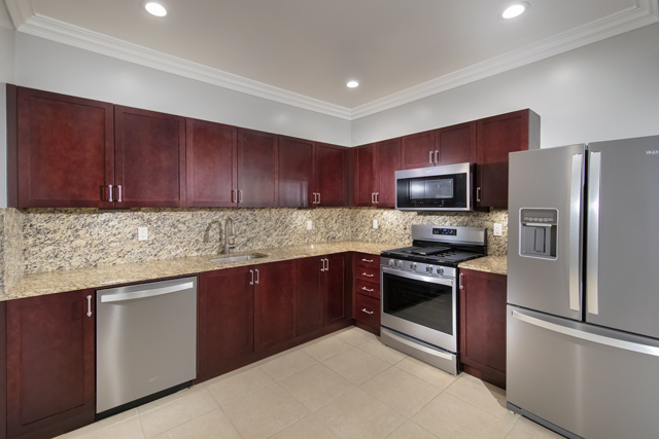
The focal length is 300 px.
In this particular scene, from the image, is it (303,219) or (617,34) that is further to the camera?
(303,219)

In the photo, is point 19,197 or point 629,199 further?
point 19,197

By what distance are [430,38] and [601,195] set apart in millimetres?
1709

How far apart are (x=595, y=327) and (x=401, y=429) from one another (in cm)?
132

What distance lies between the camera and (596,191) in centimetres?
172

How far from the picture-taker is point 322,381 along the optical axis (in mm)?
2520

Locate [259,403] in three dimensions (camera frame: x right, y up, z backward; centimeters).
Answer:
(-51, -136, -224)

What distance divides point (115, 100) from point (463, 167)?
10.2ft

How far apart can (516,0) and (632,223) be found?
158cm

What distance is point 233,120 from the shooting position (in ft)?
10.8

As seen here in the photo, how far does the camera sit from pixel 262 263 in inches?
111

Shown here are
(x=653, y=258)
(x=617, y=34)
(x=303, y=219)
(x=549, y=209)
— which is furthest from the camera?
(x=303, y=219)

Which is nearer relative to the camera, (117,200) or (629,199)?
(629,199)

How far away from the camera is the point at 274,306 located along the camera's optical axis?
9.66ft

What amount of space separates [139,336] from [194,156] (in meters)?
1.52

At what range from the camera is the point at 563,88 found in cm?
254

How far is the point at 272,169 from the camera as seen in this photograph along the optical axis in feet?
10.8

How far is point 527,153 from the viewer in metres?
2.02

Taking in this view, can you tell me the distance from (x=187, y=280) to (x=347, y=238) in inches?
99.6

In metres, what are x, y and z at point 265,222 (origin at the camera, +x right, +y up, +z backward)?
(-0.76, -0.04, -3.57)

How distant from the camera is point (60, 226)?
2357 millimetres

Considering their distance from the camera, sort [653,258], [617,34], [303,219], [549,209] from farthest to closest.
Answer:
[303,219], [617,34], [549,209], [653,258]

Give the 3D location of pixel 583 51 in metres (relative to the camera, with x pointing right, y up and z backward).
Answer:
(2.05, 1.35, -2.44)
